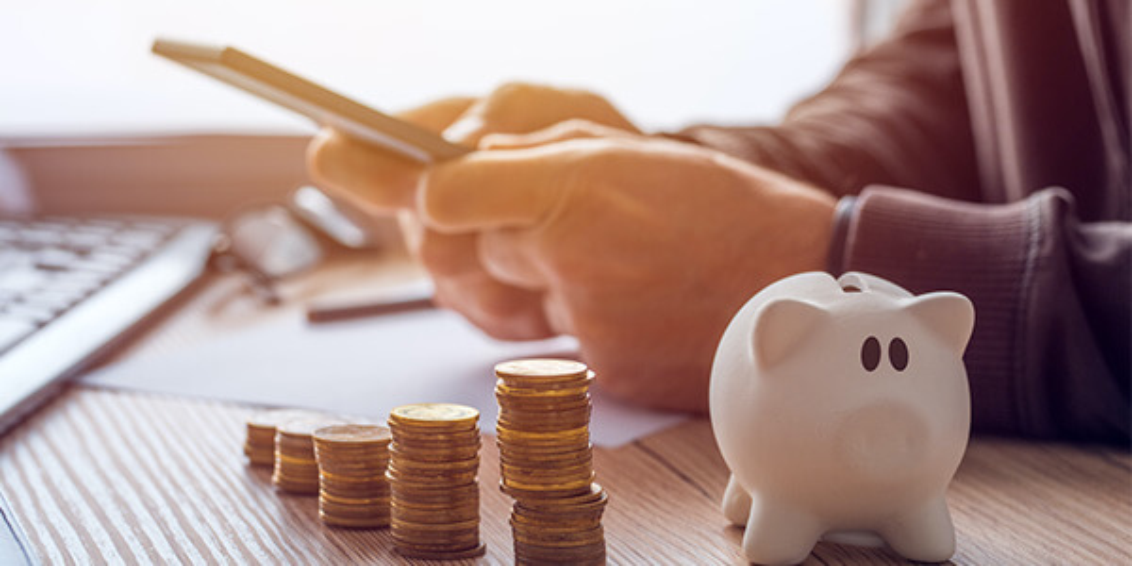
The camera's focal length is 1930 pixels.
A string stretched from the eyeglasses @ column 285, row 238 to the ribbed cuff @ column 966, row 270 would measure 499 millimeters.
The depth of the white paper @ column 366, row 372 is 702 millimeters.
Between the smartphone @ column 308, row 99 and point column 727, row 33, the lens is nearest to the smartphone @ column 308, row 99.
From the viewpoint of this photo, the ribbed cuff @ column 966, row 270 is 592 millimeters away.
